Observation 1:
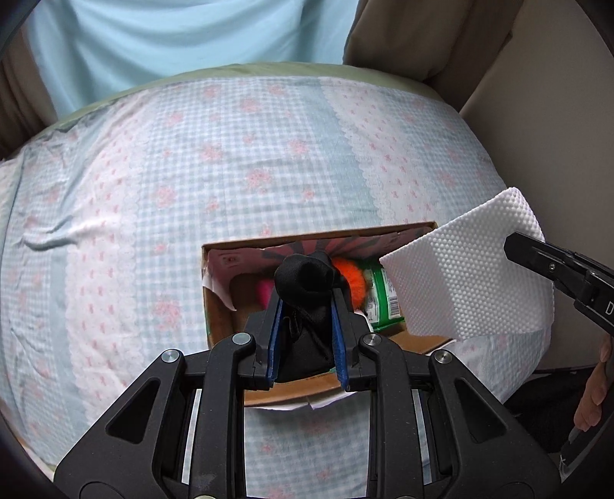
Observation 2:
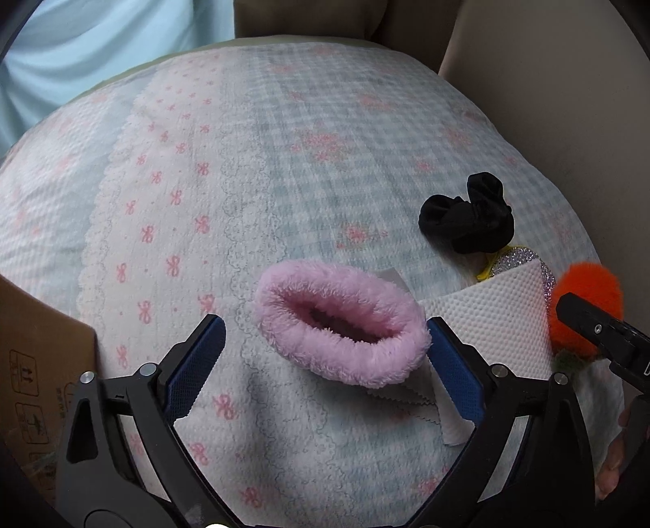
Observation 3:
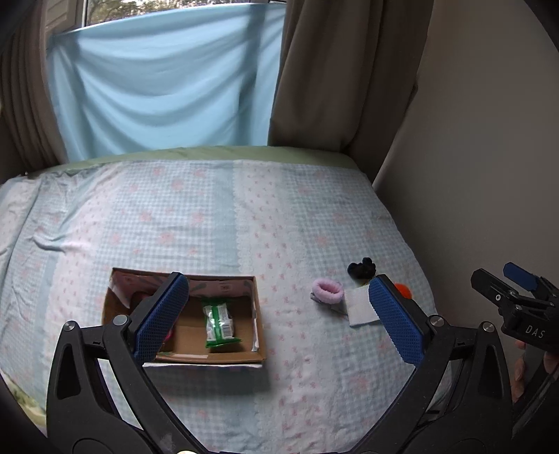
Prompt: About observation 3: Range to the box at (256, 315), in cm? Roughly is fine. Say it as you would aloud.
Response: Thirty-five centimetres

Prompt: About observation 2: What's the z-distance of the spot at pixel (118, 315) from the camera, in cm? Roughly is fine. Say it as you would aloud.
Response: Twelve centimetres

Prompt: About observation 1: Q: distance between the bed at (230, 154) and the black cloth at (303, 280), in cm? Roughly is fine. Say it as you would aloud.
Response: Thirty-eight centimetres

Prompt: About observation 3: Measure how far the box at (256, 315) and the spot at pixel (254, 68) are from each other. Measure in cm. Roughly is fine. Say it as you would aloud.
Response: Ninety-six centimetres

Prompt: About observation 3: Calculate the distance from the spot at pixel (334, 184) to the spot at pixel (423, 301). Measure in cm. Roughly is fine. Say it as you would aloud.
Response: Fifty-one centimetres

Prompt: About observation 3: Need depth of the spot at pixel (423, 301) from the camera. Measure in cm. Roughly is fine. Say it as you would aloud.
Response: Forty-nine centimetres

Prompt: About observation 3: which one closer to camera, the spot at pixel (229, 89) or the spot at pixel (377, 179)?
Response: The spot at pixel (229, 89)

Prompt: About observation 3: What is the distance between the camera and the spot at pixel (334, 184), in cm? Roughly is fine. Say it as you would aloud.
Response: Seventy-seven centimetres

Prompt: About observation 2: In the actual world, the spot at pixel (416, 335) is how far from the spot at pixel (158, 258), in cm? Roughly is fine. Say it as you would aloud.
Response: Sixteen centimetres

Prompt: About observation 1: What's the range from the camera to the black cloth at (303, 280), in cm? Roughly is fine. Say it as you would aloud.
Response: Ten centimetres

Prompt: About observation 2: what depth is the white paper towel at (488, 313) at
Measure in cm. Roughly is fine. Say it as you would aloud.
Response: Thirteen centimetres

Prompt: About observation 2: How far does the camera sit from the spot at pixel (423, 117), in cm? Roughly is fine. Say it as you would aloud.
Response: Twenty-six centimetres

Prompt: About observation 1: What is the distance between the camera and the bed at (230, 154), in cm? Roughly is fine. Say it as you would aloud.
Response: Forty-one centimetres

